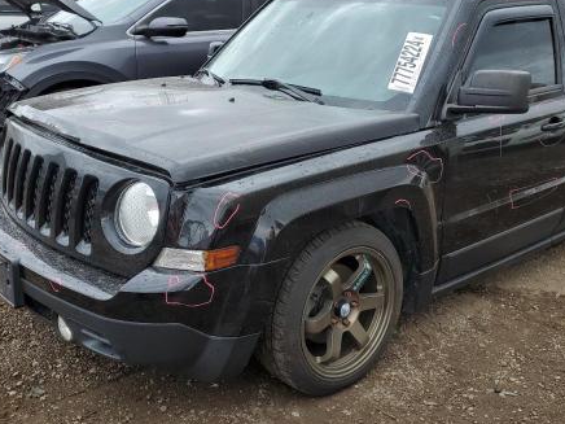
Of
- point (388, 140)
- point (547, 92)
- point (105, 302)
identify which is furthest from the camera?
point (547, 92)

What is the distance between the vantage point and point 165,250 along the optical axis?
2.47 meters

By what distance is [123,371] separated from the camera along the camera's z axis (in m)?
3.21

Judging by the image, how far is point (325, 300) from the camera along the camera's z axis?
295 centimetres

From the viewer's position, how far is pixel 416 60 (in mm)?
3229

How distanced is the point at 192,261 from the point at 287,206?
0.41 meters

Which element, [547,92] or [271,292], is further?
[547,92]

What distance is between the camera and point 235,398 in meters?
3.02

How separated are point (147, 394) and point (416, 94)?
182cm

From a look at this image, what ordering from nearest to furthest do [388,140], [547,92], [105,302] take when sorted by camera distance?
1. [105,302]
2. [388,140]
3. [547,92]

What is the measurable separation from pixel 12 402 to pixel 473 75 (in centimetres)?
249

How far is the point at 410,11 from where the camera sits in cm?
346

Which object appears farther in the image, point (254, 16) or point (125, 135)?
point (254, 16)

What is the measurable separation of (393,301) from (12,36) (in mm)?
5169

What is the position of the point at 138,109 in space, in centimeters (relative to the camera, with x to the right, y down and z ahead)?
(-65, -46, 311)

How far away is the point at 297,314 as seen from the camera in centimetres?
270

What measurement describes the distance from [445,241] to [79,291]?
1.72m

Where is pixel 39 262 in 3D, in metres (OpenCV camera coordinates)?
(-0.96, 0.20, 2.76)

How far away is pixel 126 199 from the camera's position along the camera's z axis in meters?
2.57

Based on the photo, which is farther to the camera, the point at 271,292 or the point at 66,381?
the point at 66,381

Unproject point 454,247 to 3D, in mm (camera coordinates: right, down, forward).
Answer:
(856, 174, 3382)

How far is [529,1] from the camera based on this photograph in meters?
3.67

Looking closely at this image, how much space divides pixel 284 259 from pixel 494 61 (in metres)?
1.68
